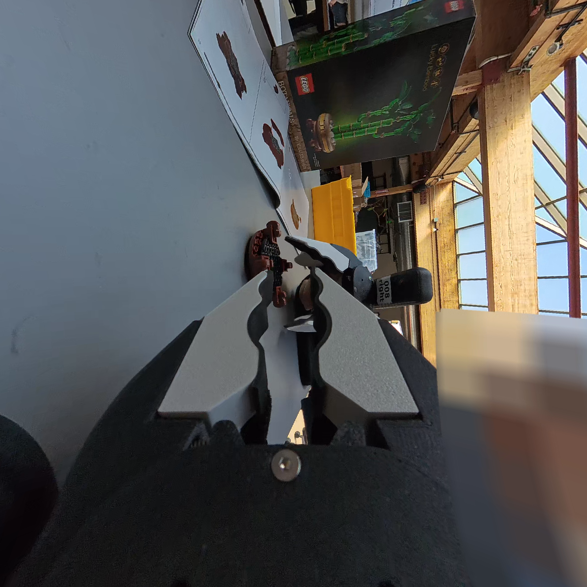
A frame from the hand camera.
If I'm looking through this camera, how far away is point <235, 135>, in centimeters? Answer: 24.6 cm.
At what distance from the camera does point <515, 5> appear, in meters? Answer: 3.535 m.
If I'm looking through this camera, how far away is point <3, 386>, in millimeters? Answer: 78 mm.
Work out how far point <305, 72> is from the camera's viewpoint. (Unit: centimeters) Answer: 35.5 cm.
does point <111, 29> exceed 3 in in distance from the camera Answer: Yes.
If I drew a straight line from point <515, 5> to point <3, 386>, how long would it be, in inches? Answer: 249.0 in.
